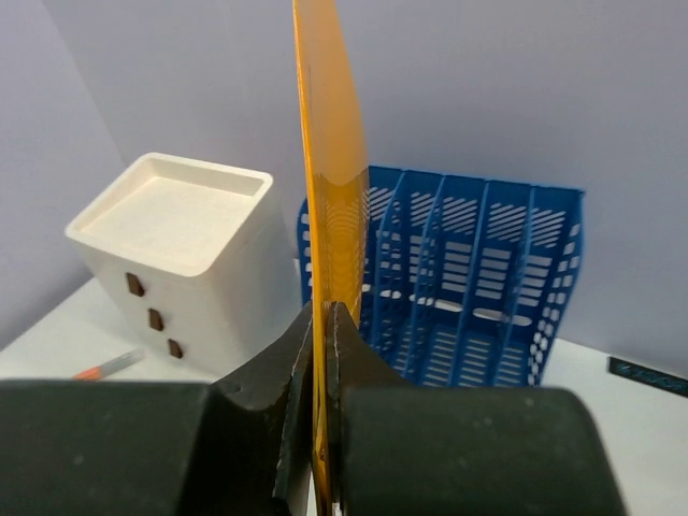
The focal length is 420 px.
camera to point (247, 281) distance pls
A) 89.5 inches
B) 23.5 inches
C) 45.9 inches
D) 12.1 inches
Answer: B
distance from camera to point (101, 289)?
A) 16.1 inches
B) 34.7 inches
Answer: B
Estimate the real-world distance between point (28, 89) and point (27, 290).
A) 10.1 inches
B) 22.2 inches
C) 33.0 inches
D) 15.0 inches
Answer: D
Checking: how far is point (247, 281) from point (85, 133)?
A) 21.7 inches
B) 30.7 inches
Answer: A
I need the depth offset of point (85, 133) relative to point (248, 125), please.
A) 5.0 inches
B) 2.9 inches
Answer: A
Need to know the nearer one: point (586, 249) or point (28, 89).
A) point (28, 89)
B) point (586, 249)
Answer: B
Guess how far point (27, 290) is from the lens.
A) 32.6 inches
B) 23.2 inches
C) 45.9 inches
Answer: A
